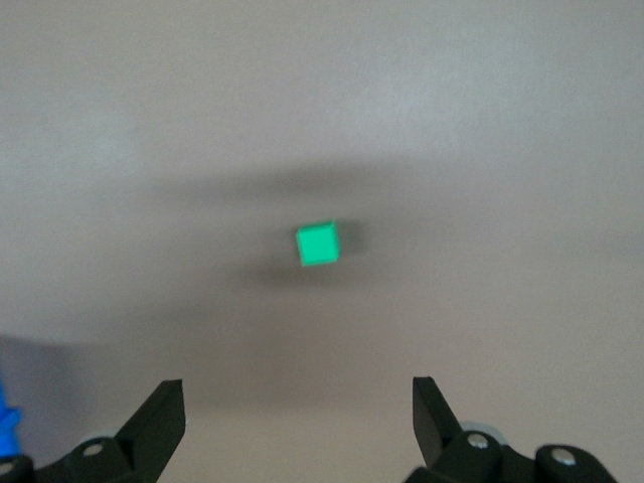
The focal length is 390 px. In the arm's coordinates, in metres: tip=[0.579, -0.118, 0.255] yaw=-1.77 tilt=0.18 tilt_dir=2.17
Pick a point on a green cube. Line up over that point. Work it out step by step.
Green cube: at (318, 244)
Going straight down, the gripper lands at: (342, 240)
Offset right in the image ≈ -0.022 m
Offset up in the image ≈ 0.003 m
Image right, in the arm's axes = (cos(yaw), sin(yaw)) = (cos(-1.77), sin(-1.77)) = (-0.198, -0.980)
Image up, in the arm's axes = (-sin(yaw), cos(yaw)) = (0.980, -0.198)
Move = offset right · image right + offset up · image up = -0.022 · (-0.198, -0.980) + 0.003 · (0.980, -0.198) = (0.007, 0.021) m
Goal = tip + move = (0.579, -0.118) + (0.007, 0.021) = (0.586, -0.097) m
Distance to move = √(0.007² + 0.021²) = 0.022 m
Lined up before the move (within 0.02 m)? 0.022 ≥ 0.02, so no
